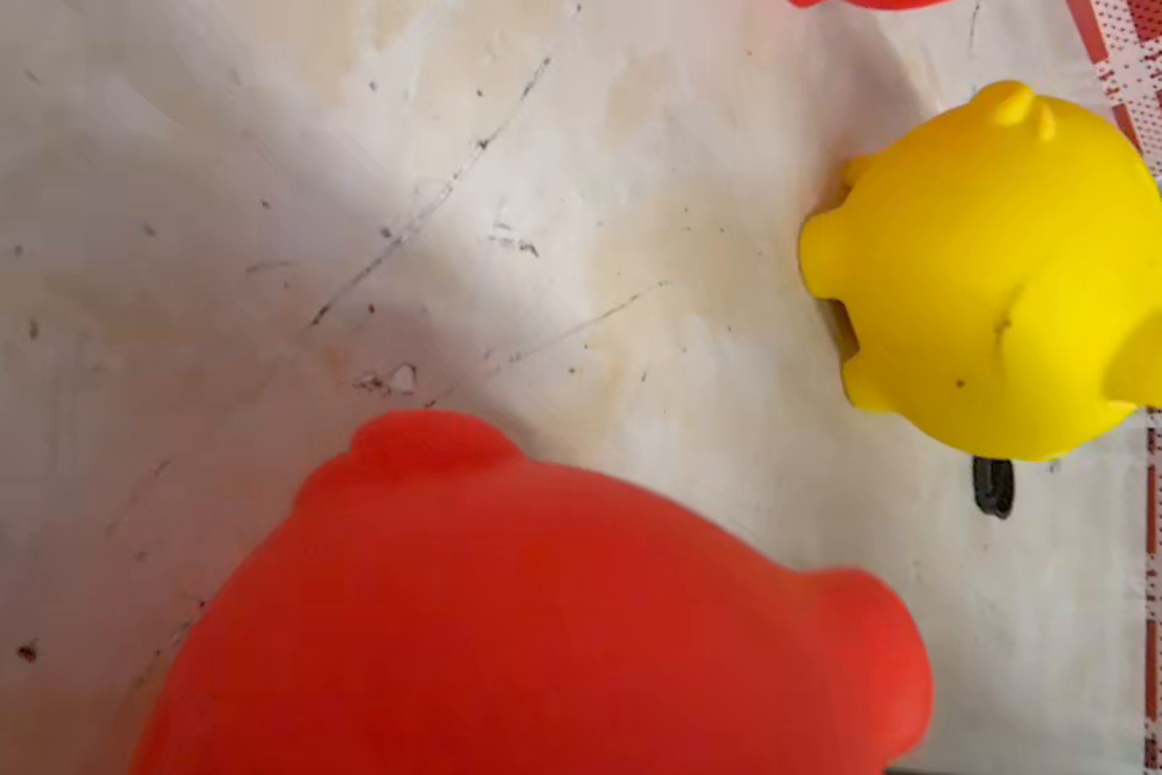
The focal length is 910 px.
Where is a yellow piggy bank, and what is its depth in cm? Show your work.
Pixel: (1024, 296)
Edge pixels: (953, 110), (1079, 444)
Apparent span = √((1079 − 953)² + (444 − 110)²) = 357 px
Physical span ≈ 10.7 cm
Distance = focal length × physical span / apparent span = 910 × 10.7 / 357 = 27.3 cm
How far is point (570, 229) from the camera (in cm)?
23.2
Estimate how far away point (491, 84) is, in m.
0.22
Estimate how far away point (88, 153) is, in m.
0.15
